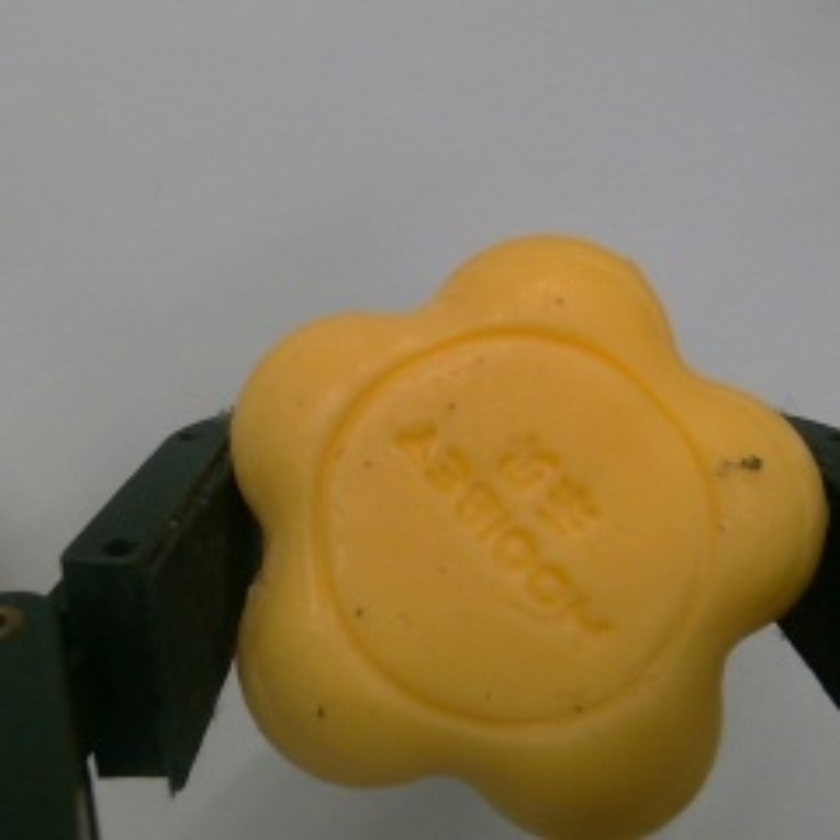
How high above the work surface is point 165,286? Approximately 0.000 m.
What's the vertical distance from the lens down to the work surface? Approximately 0.164 m.
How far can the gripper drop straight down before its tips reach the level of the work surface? Approximately 0.061 m.
